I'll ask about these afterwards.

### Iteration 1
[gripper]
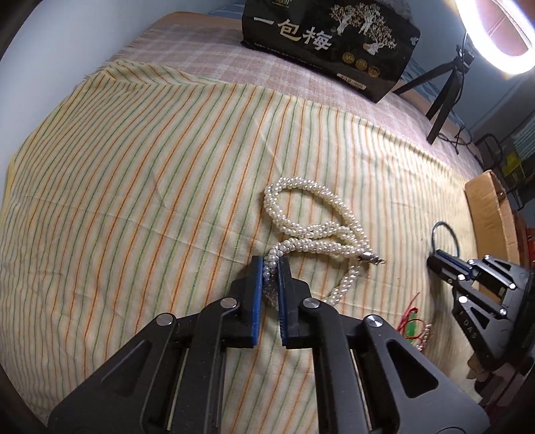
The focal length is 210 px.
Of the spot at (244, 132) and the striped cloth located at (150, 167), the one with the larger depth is the spot at (244, 132).
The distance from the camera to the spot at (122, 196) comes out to 0.115 m.
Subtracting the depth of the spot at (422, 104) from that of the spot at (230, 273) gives -0.221 m.
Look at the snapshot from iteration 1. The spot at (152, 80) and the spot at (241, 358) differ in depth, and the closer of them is the spot at (241, 358).
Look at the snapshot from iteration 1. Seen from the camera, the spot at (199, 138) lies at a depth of 0.146 m.

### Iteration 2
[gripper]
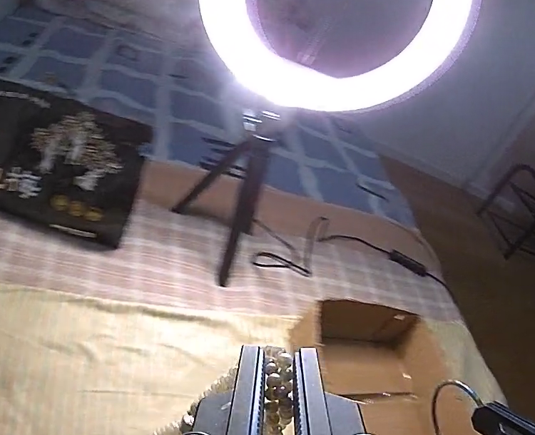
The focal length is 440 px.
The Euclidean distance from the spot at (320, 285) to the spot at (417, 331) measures 0.145 m.

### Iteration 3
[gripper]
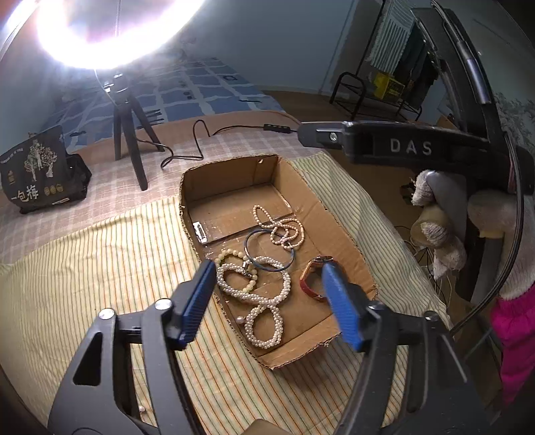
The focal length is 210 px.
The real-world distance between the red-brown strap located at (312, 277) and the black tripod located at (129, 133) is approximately 0.361 m.
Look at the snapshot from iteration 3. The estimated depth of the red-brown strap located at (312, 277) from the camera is 0.267 m.
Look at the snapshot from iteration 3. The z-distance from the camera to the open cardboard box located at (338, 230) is 0.265 m.
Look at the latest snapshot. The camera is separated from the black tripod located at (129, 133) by 0.263 m.
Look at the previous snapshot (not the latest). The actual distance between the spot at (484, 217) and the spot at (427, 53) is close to 1.961 m.
